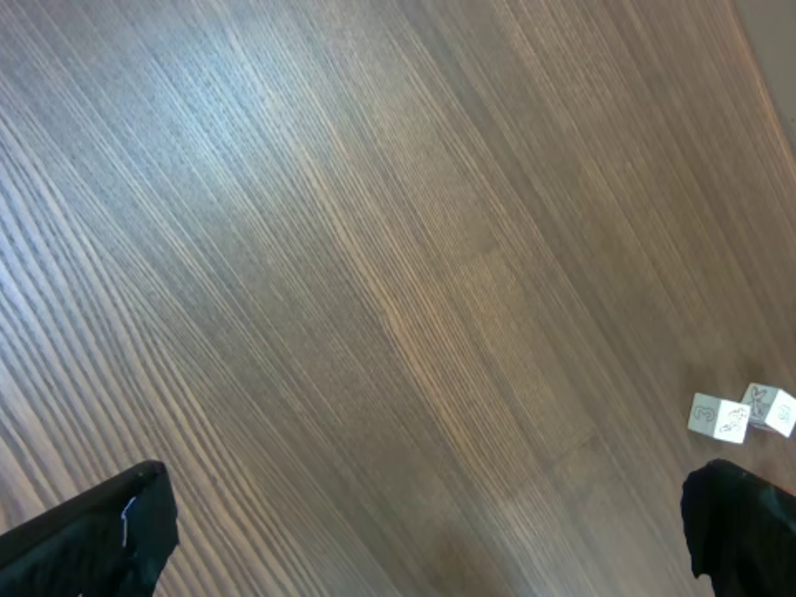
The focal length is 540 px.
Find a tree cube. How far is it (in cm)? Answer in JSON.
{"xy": [775, 407], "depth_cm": 42.4}
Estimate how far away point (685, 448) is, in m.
0.44
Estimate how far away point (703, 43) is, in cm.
43.6
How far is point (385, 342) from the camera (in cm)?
36.1
